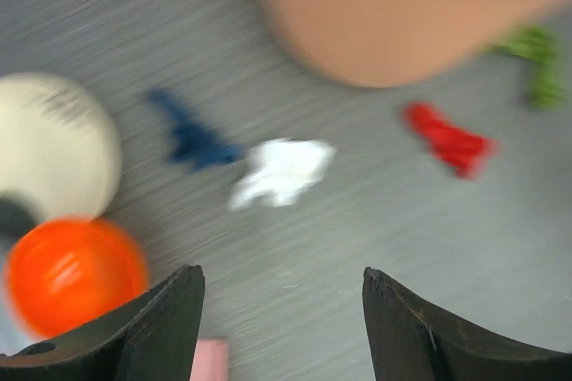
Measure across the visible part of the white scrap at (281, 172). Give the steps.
Real span ≈ 6.1 cm
Edge pixels: (279, 139), (283, 205)
Span in pixels = √((283 − 279)² + (205 − 139)²) = 66 px
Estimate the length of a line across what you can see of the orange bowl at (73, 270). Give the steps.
Real span ≈ 10.7 cm
Edge pixels: (11, 300), (131, 240)
Span in pixels = √((131 − 11)² + (300 − 240)²) = 134 px
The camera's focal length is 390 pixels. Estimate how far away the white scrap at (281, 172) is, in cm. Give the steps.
Distance from the camera = focal length × real span / span in pixels = 390 × 6.1 / 66 = 36.0 cm
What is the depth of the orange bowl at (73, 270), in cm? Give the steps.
Distance from the camera = focal length × real span / span in pixels = 390 × 10.7 / 134 = 31.1 cm
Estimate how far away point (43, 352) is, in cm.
6.9
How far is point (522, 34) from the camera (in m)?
0.367
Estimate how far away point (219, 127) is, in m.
0.373
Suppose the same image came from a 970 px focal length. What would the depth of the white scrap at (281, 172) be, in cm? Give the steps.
Distance from the camera = focal length × real span / span in pixels = 970 × 6.1 / 66 = 89.7 cm
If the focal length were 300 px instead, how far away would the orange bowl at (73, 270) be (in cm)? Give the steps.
Distance from the camera = focal length × real span / span in pixels = 300 × 10.7 / 134 = 24.0 cm
